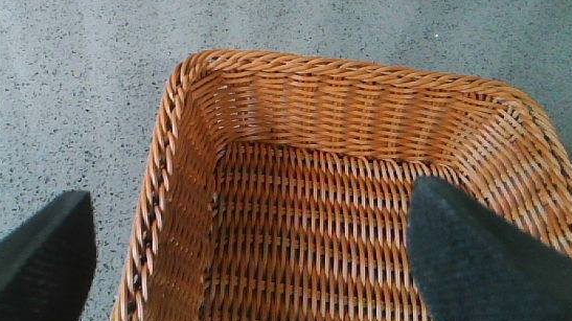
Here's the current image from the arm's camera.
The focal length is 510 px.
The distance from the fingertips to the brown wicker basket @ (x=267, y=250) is 0.20 m.
